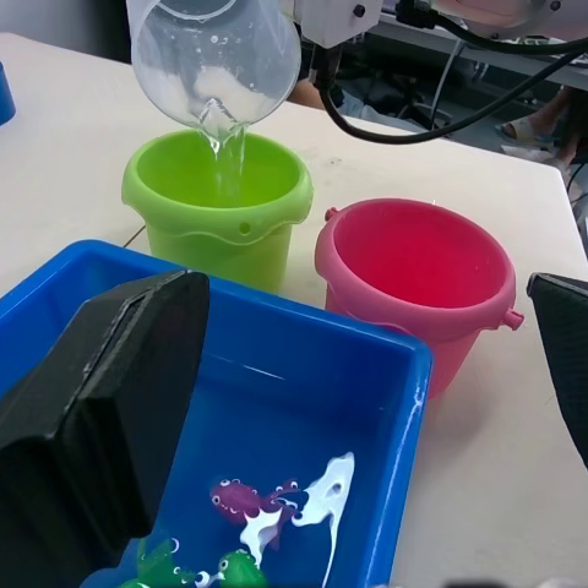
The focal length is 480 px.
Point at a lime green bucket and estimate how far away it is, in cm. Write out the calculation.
Position in the image: (211, 229)
Endpoints: (127, 169), (292, 224)
Apparent size = √((292 − 127)² + (224 − 169)²) = 174 px
Physical size ≈ 9.5 cm
Depth = focal length × physical size / apparent size = 480 × 9.5 / 174 = 26.2 cm
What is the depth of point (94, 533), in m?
0.061
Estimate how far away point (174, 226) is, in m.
0.251
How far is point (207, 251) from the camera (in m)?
0.260
